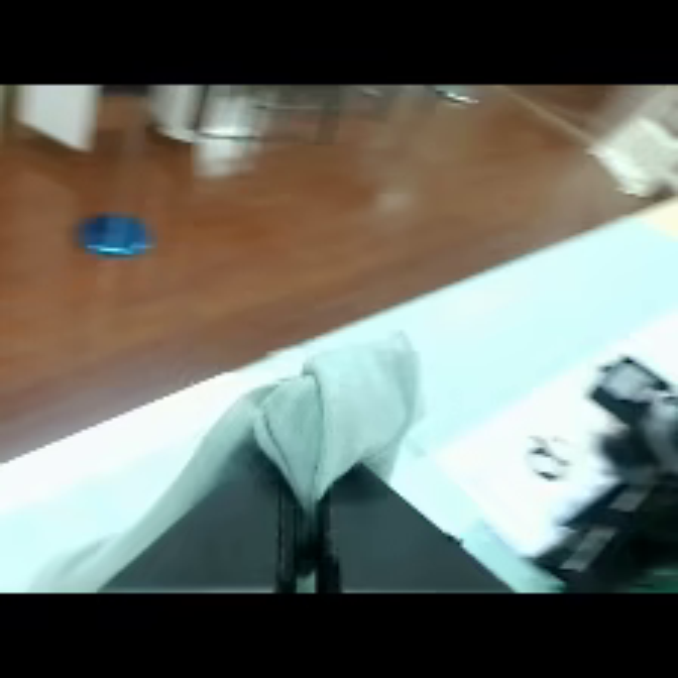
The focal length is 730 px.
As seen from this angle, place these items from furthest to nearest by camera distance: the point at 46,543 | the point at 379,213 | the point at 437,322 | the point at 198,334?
the point at 379,213 → the point at 198,334 → the point at 437,322 → the point at 46,543

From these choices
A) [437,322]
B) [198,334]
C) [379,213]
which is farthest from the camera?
[379,213]

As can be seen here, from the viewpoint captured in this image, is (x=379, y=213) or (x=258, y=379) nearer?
(x=258, y=379)

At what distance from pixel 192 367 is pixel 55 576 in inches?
57.58

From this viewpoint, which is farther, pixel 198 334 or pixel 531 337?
pixel 198 334

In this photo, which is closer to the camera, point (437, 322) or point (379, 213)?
point (437, 322)

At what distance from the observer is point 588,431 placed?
1.134 meters

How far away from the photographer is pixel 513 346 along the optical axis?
1.246m

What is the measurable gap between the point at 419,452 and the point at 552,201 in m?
3.118

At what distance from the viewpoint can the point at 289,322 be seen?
2464 millimetres

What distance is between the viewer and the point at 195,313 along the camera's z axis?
7.727ft

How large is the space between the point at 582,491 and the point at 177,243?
1906 mm

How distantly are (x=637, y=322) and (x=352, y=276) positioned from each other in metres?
1.454

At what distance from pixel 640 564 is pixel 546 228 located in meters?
2.847

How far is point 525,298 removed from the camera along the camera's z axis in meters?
1.374

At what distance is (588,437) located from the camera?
1122 millimetres

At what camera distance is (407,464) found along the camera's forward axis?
96.7cm

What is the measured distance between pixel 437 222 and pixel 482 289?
6.563 ft

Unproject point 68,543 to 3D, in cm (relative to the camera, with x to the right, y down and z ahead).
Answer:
(-25.4, 19.8, 74.5)

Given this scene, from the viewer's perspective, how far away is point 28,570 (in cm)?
71.0

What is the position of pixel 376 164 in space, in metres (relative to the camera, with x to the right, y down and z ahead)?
(0.298, -0.907, 3.544)

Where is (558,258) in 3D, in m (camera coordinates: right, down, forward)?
(0.512, -0.194, 1.534)

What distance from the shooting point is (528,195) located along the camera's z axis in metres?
3.754
